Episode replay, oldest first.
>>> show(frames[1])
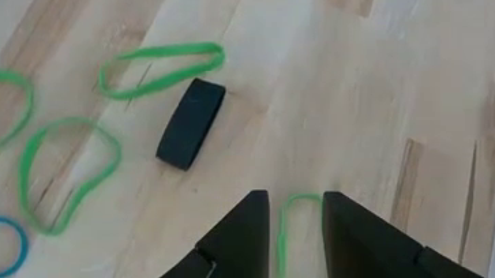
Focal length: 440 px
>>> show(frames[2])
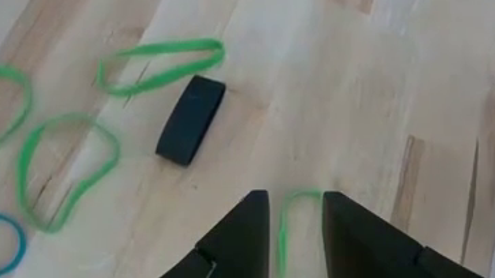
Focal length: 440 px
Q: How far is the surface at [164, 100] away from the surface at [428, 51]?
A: 7.1 in
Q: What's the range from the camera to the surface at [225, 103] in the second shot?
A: 10.6 in
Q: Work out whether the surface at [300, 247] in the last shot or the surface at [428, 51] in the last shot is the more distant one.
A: The surface at [428, 51] in the last shot
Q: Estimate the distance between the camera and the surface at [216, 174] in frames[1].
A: 10.0 in
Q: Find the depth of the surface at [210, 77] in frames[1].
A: 10.9 in
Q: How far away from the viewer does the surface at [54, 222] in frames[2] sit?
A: 9.2 in
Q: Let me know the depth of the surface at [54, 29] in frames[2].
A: 10.9 in
